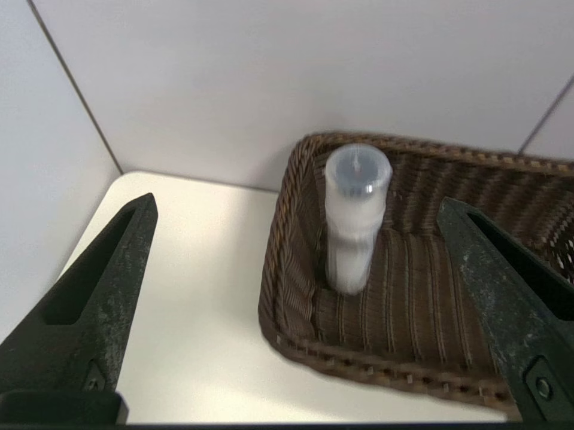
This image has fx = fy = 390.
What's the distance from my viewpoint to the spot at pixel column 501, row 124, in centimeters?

30.7

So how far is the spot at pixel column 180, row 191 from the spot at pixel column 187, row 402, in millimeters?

227

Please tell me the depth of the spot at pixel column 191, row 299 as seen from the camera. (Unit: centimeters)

36.8

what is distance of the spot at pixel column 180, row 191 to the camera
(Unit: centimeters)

44.3

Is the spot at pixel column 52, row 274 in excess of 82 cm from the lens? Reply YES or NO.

NO.

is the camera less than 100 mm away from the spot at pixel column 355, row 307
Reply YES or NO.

NO.

